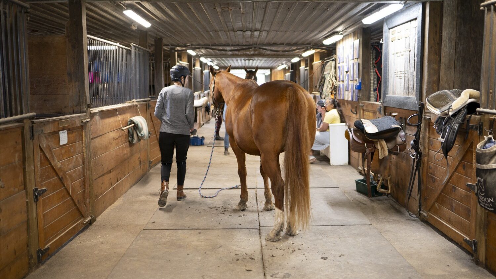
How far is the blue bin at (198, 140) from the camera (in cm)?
983.6
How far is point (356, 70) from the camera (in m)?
6.762
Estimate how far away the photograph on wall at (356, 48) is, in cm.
674.6
